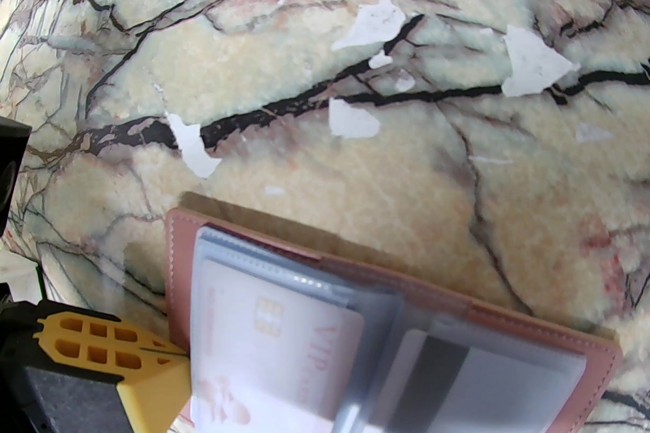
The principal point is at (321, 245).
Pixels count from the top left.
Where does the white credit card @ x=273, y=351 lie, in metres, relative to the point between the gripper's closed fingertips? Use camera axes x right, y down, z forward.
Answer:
(-0.014, -0.016, 0.018)
